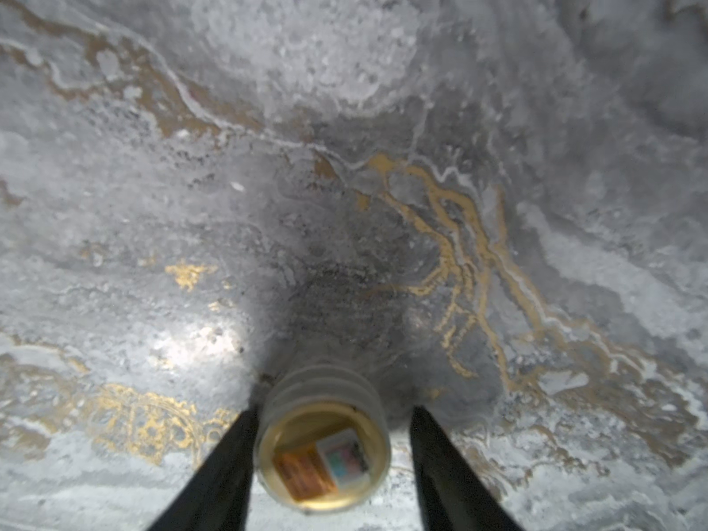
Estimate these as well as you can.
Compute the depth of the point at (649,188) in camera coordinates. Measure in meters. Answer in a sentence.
The distance from the camera to the point at (649,188) is 0.086 meters.

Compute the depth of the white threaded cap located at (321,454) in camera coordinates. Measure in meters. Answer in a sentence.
The distance from the camera to the white threaded cap located at (321,454) is 0.085 meters.

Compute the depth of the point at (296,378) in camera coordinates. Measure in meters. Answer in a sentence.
The distance from the camera to the point at (296,378) is 0.090 meters.

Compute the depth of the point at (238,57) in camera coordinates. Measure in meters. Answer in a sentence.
The distance from the camera to the point at (238,57) is 0.067 meters.

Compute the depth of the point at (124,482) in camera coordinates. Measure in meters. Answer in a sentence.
The distance from the camera to the point at (124,482) is 0.099 meters.

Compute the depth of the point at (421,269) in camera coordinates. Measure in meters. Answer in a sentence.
The distance from the camera to the point at (421,269) is 0.087 meters.

